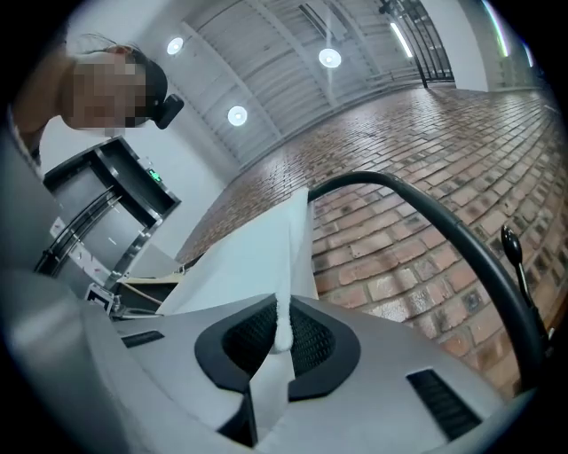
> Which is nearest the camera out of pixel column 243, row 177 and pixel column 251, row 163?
pixel column 243, row 177
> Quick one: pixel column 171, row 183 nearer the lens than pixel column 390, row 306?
no
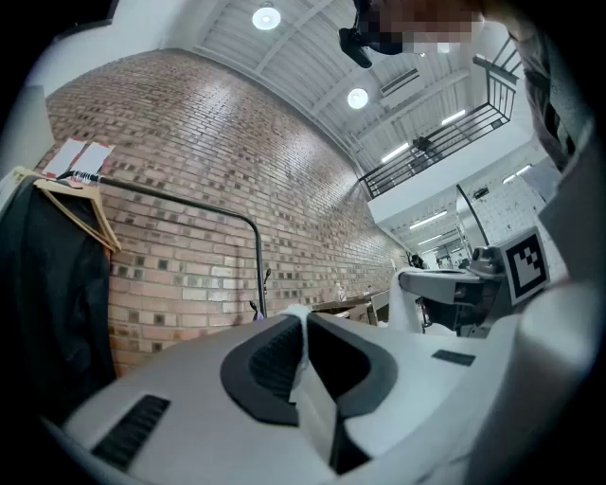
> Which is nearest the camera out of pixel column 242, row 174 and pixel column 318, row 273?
pixel column 242, row 174
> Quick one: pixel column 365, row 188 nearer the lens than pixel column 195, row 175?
no
